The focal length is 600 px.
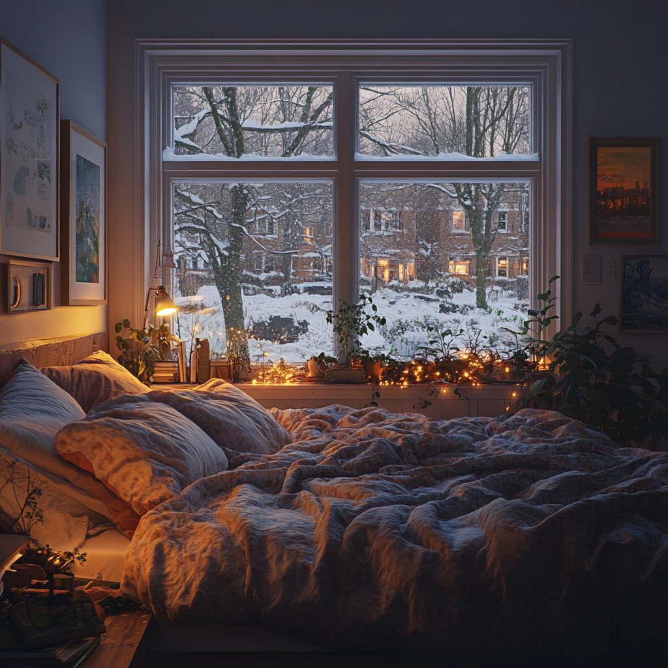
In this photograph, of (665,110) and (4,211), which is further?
(665,110)

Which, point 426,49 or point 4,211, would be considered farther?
point 426,49

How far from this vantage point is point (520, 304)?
3.96 meters

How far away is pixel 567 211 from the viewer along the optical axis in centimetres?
373

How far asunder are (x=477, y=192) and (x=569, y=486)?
8.39ft

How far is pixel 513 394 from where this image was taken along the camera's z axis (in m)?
3.60

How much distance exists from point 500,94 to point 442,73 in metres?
0.41

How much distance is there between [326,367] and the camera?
366cm

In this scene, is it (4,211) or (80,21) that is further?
(80,21)

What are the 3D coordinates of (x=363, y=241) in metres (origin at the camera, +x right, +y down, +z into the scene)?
(0.20, -0.61, 3.95)

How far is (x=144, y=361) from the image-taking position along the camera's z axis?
3.41 meters

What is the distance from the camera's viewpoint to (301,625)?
54.2 inches

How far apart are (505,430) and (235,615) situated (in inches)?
60.7

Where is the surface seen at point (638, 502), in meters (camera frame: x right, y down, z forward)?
(0.83, 0.46, 1.63)

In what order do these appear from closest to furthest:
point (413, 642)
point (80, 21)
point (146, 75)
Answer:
1. point (413, 642)
2. point (80, 21)
3. point (146, 75)

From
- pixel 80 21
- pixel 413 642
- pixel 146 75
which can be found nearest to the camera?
pixel 413 642

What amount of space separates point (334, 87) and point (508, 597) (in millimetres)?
3384

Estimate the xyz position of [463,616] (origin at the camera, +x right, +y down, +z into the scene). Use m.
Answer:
(0.29, 0.63, 1.33)

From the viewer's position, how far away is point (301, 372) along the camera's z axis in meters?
3.83

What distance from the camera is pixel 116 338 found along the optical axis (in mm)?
3422

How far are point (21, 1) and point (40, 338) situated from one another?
1378mm

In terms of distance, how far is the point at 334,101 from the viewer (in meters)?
3.88

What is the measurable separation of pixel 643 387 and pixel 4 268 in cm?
320
